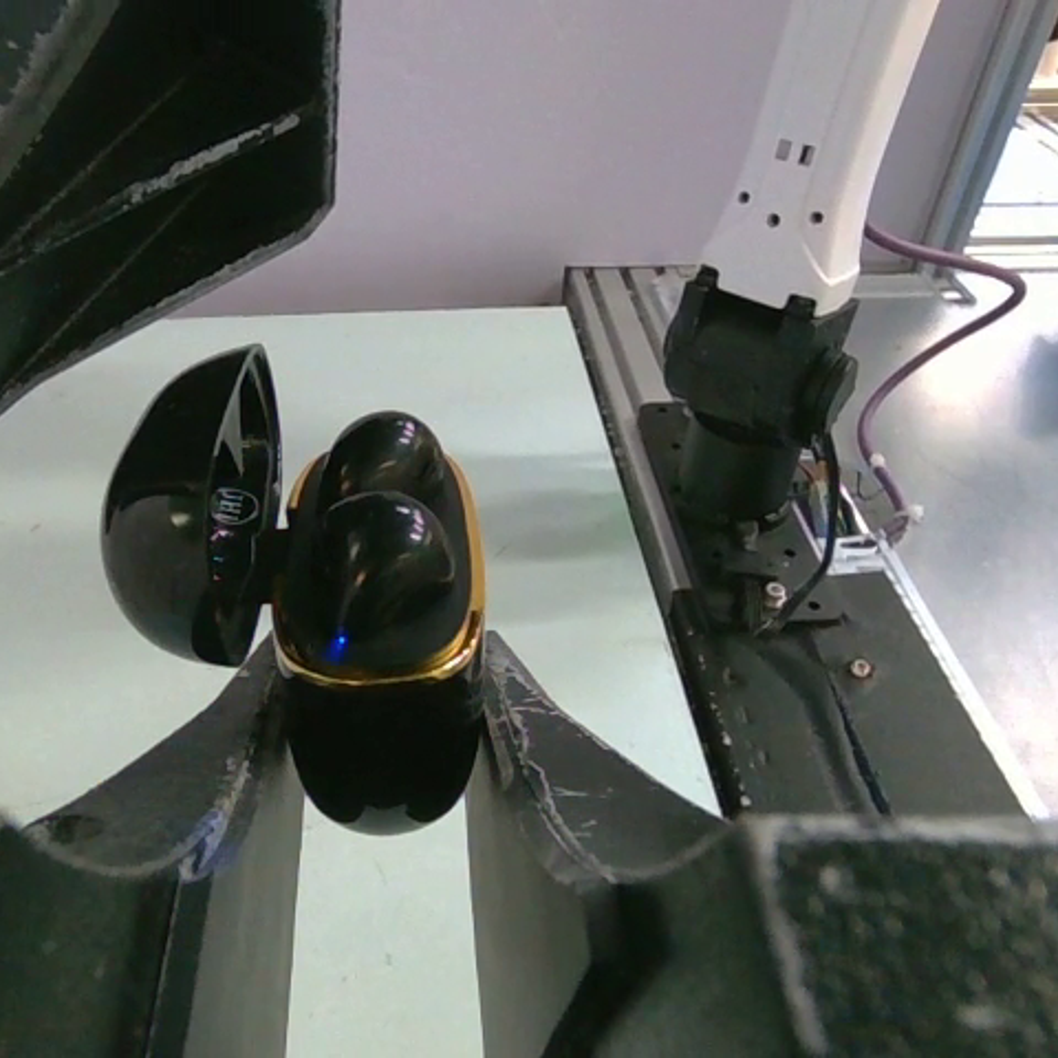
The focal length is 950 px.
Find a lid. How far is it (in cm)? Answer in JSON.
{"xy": [192, 497], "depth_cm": 9.6}
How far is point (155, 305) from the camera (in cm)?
13.9
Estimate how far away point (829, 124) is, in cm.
39.6
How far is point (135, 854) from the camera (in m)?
0.067
